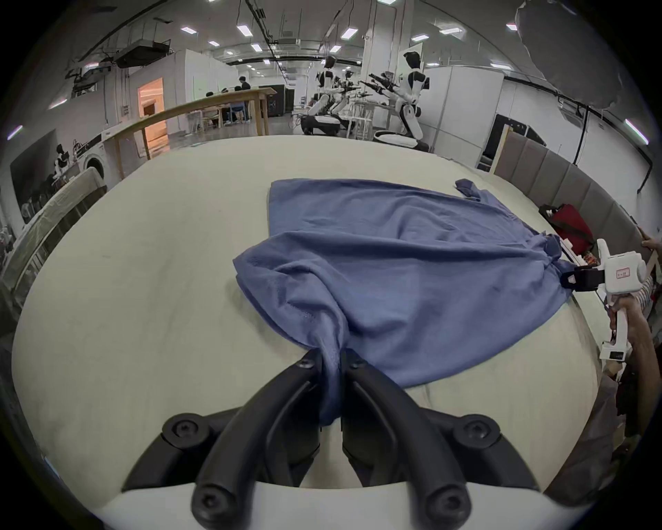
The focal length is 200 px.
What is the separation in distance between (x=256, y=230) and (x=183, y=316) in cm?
13.0

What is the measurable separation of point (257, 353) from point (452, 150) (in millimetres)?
3437

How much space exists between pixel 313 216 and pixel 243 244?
89 millimetres

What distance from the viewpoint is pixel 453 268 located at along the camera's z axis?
19.4 centimetres

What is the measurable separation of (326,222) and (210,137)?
531.2 cm

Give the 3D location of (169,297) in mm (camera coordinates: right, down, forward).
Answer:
(-157, 31, 146)

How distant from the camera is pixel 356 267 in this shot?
18.4 cm

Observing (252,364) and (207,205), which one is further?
(207,205)

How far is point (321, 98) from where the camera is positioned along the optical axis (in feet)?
8.486

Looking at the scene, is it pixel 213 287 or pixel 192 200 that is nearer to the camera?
pixel 213 287

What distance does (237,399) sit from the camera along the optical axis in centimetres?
10.1

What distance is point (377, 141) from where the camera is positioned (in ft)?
6.961

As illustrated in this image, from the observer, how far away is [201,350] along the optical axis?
0.120 metres

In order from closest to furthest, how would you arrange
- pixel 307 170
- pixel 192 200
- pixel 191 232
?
pixel 191 232 < pixel 192 200 < pixel 307 170

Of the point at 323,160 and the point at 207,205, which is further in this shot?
the point at 323,160

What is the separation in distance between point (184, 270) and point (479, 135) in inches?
126.03

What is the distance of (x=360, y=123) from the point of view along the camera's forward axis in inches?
101.10

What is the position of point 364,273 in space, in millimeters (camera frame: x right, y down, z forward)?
(31, 7, 180)

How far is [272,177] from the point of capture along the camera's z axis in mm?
351

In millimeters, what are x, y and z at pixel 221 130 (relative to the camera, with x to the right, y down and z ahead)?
(-2989, -3682, 3986)

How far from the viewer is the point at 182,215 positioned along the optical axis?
24.4cm

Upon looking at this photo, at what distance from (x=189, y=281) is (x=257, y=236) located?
9.2cm

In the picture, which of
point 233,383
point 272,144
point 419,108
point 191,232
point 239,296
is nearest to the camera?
point 233,383
